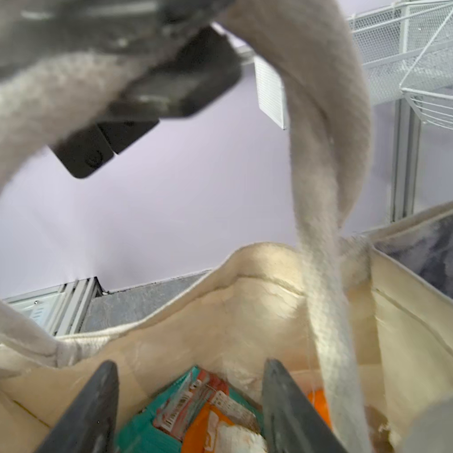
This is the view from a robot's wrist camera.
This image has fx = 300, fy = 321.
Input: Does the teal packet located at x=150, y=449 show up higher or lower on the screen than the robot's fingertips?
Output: lower
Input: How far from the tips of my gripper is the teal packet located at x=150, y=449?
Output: approximately 0.237 m
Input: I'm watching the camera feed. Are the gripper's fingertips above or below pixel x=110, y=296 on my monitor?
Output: below
